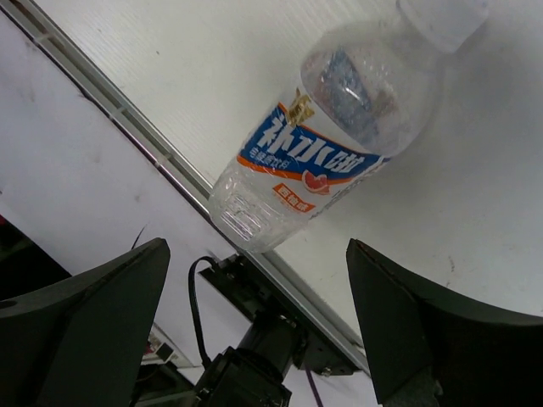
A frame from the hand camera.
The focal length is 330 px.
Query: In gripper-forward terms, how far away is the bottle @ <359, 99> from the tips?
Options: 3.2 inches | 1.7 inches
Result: 1.7 inches
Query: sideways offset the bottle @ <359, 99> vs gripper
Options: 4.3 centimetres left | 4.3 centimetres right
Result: 4.3 centimetres right
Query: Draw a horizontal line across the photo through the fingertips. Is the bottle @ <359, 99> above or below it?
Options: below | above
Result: above
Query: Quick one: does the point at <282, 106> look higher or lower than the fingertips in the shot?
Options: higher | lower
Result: higher
